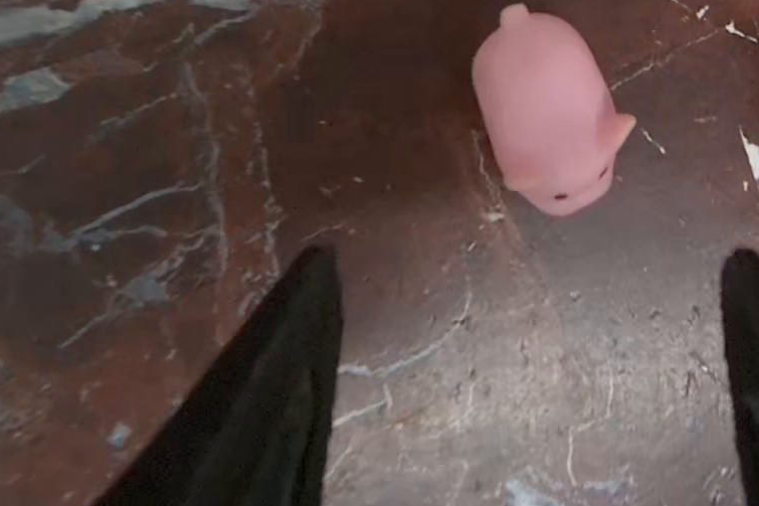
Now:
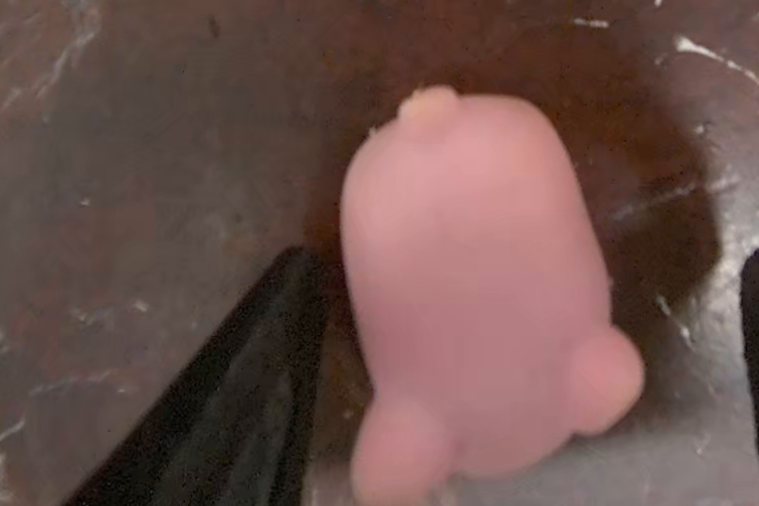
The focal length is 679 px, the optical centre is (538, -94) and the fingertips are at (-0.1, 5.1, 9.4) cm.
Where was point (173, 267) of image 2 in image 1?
[373, 154]
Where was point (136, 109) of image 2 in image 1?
[345, 65]
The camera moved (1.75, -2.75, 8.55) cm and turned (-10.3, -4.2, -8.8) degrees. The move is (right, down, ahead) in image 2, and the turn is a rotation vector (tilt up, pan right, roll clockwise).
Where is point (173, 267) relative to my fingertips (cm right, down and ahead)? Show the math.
Match in image 1: (373, 154)
Lens distortion: small
Corrected for the turn = (373, 154) rotated by (10.3, 4.2, 8.8) degrees = (406, -2)
Disparity in y = -2 - 267 = -269 px
Pixels from centre = -2 - (-94) = 92 px
Depth = (focal length * move down - pixels from centre * move ahead) / disparity = (679 * (-2.75) - 92 * 8.55) / (-269) = (-1867.25 - 786.6) / (-269) = -2653.85 / (-269) = 9.9 cm
Right of the camera ~ -5.3 cm
Down from the camera ~ 4.9 cm
From the fingertips = (right, down, depth) - fingertips = (-5.3, 4.9, 9.9) - (-0.1, 5.1, 9.4) = (-5.2, -0.2, 0.5) cm
Between the fingers? no
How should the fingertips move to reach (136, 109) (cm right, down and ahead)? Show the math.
Match in image 1: (345, 65)
Lens distortion: small
Corrected for the turn = (345, 65) rotated by (10.3, 4.2, 8.8) degrees = (389, -87)
Disparity in x = 389 - 136 = 253 px
Pixels from centre = 389 - 538 = -149 px
Depth = (focal length * move right - pixels from centre * move ahead) / disparity = (679 * 1.75 - (-149) * 8.55) / 253 = (1188.25 - (-1273.95)) / 253 = 2462.2 / 253 = 9.7 cm
Right of the camera ~ -5.8 cm
Down from the camera ~ 2.7 cm
From the fingertips = (right, down, depth) - fingertips = (-5.8, 2.7, 9.7) - (-0.1, 5.1, 9.4) = (-5.7, -2.4, 0.3) cm
Between the fingers? no
